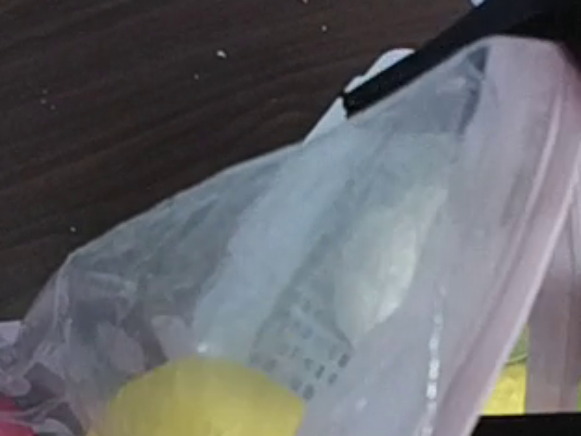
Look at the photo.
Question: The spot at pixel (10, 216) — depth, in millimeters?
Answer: 345

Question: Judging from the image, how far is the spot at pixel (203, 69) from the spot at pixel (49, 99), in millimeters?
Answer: 116

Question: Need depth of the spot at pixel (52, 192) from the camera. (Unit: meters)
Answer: 0.362

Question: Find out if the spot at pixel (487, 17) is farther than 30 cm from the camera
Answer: No.

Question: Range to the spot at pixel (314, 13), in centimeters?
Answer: 52.2

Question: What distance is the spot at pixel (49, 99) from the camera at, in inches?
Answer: 15.2

